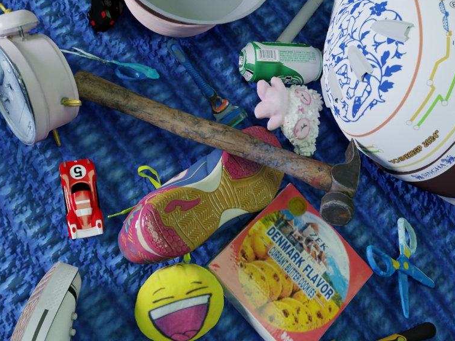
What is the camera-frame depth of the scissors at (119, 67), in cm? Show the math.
Edges: (61, 51), (159, 76)
Real span parallel to the image plane ≈ 11.8 cm
Span in the image = √((159 - 61)² + (76 - 51)²) = 101 px
Focal length ≈ 550 px
Distance from the camera = focal length × real span / span in the image = 550 × 11.8 / 101 = 64.3 cm
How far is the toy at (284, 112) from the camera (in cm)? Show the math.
Edges: (301, 85), (301, 155)
Real span parallel to the image plane ≈ 8.8 cm
Span in the image = 155 - 85 = 70 px
Distance from the camera = focal length × real span / span in the image = 550 × 8.8 / 70 = 69.1 cm
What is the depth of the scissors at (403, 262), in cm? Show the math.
Edges: (366, 250), (409, 313)
Real span parallel to the image plane ≈ 9.2 cm
Span in the image = √((409 - 366)² + (313 - 250)²) = 76 px
Distance from the camera = focal length × real span / span in the image = 550 × 9.2 / 76 = 66.6 cm
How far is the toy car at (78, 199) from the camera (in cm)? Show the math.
Edges: (75, 160), (87, 237)
Real span parallel to the image plane ≈ 8.6 cm
Span in the image = √((87 - 75)² + (237 - 160)²) = 78 px
Distance from the camera = focal length × real span / span in the image = 550 × 8.6 / 78 = 60.6 cm
